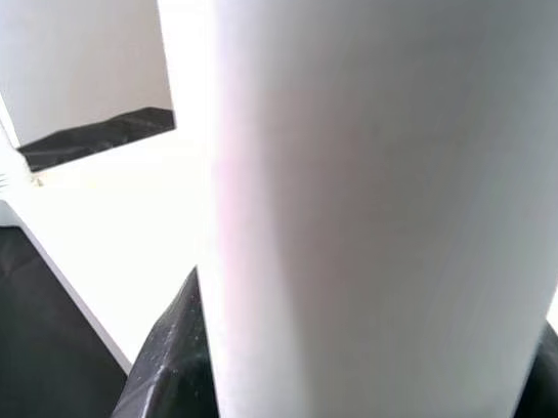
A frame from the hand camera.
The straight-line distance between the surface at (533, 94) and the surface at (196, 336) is 55 mm.
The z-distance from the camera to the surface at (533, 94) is 42 mm.
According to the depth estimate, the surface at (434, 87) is 42 mm from the camera.
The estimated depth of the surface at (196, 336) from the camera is 64 mm.
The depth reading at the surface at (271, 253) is 51 mm.
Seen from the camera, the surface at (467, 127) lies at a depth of 43 mm.
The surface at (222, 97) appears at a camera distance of 47 mm.
